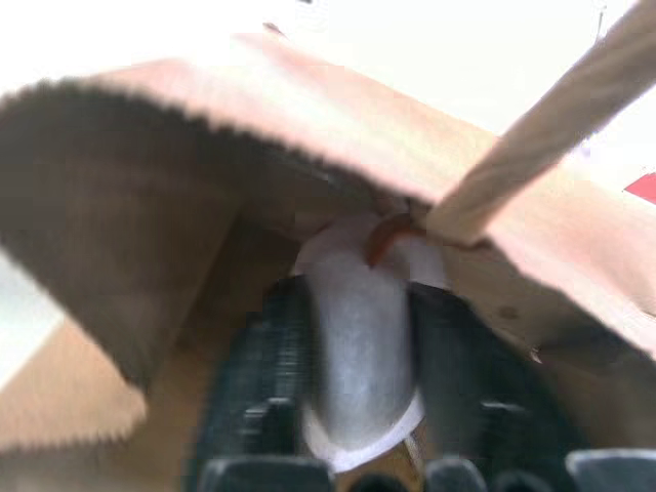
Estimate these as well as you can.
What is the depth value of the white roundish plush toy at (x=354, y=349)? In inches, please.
3.2 in
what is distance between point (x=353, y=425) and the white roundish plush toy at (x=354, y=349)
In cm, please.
1.6 cm
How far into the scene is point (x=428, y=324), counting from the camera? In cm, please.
8.3 cm
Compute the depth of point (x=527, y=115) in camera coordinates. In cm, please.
6.4 cm
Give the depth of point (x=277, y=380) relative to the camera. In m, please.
0.062 m
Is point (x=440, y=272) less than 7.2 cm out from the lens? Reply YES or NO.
NO
